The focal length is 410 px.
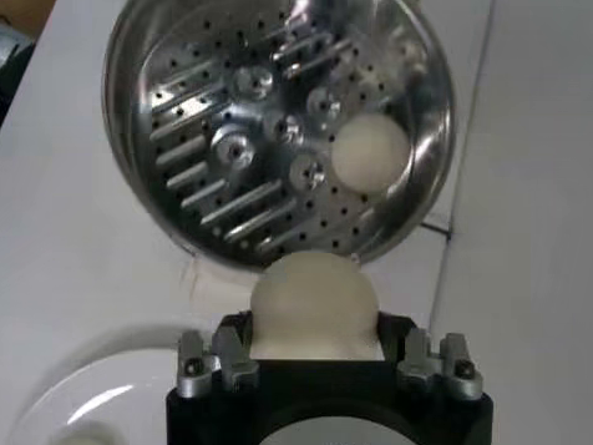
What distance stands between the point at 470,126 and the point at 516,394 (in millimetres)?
375

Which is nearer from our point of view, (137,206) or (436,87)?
(436,87)

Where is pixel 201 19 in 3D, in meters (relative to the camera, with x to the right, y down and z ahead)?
(-0.093, -0.198, 0.403)

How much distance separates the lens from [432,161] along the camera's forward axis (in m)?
0.363

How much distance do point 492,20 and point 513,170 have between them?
0.932ft

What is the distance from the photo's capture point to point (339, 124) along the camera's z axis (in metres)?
0.417

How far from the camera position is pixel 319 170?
408mm

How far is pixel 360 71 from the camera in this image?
427mm

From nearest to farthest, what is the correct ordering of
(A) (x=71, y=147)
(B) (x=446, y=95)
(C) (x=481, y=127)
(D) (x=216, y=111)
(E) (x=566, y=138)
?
(B) (x=446, y=95) < (D) (x=216, y=111) < (E) (x=566, y=138) < (A) (x=71, y=147) < (C) (x=481, y=127)

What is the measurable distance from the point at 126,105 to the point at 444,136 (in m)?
0.275

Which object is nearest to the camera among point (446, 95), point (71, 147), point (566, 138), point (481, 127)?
point (446, 95)

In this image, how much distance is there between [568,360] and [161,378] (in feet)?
1.359

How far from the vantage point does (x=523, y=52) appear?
54.7 centimetres

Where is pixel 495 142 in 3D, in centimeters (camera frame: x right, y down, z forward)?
(27.2, -10.9, 56.4)

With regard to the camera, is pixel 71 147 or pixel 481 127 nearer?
pixel 71 147

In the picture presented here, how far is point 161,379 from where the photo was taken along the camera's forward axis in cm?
47.1

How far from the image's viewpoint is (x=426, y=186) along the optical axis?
0.359 m

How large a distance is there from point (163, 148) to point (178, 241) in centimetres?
11.1

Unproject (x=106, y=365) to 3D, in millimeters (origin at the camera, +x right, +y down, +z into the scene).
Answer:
(-211, 159, 454)

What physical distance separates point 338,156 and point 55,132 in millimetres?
357

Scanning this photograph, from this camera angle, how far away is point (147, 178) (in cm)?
36.8

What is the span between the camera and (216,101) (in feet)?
1.296

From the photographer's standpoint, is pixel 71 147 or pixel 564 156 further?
pixel 71 147
